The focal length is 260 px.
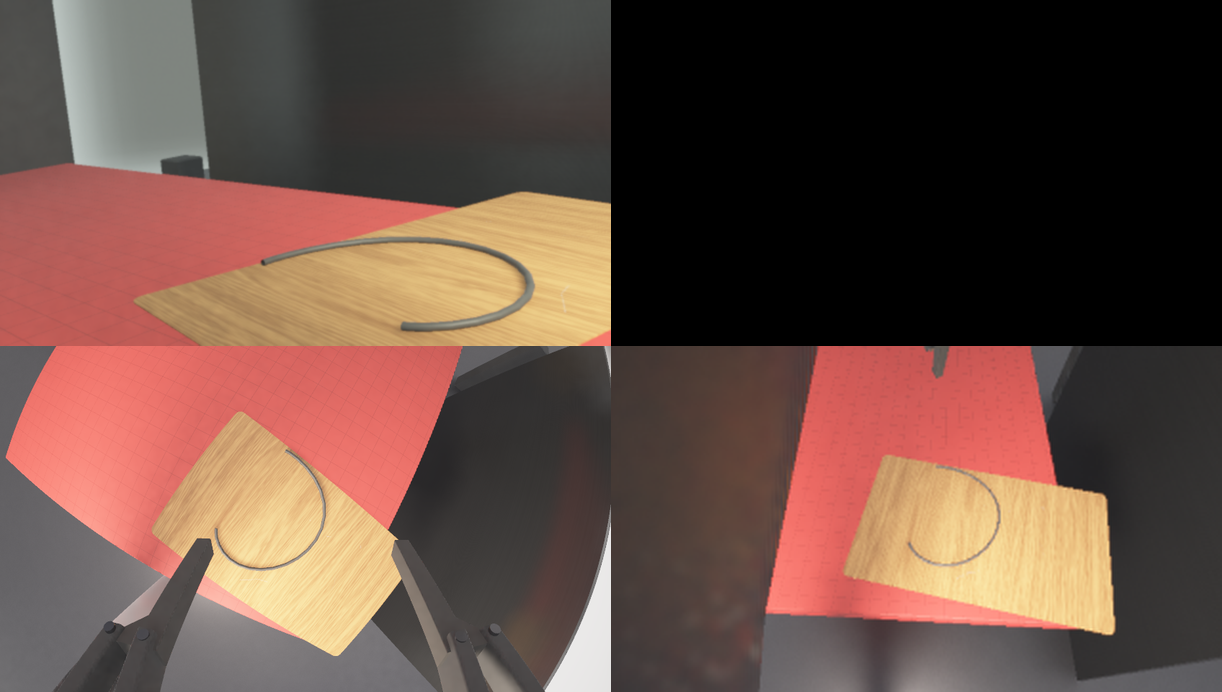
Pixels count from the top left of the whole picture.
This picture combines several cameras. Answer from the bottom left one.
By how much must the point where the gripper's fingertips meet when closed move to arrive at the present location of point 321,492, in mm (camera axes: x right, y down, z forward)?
(28, -57, 300)

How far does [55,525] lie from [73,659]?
0.876 meters

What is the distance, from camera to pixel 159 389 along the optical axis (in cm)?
36.6

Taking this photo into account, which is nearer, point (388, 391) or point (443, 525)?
point (388, 391)

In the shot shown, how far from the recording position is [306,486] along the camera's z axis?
1.389 feet

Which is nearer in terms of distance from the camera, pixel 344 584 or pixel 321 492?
pixel 321 492

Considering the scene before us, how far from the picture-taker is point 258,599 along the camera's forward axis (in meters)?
0.427

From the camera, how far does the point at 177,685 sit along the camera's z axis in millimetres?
1164

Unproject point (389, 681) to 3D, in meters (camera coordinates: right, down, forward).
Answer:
(0.537, 1.040, 1.387)

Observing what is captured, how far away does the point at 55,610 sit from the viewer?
0.994m

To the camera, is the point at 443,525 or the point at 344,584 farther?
the point at 443,525

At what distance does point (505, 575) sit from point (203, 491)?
641 mm

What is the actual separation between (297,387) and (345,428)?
110 mm

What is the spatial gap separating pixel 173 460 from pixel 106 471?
137 millimetres

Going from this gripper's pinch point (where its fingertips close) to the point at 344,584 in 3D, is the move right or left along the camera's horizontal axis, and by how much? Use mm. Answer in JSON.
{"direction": "right", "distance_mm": 71}

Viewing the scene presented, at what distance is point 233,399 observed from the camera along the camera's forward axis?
15.37 inches

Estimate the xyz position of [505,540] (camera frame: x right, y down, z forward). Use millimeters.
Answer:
(482, 53, 496)

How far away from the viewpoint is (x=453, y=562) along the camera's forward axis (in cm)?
64.4

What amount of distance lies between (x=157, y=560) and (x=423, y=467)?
1038mm

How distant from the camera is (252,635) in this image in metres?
1.209

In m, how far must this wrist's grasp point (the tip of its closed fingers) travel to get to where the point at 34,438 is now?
0.628

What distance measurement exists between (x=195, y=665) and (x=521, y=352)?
228.7 cm

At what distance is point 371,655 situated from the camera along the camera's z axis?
1338 millimetres

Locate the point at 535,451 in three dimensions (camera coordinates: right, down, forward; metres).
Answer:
(0.608, -0.180, 0.482)
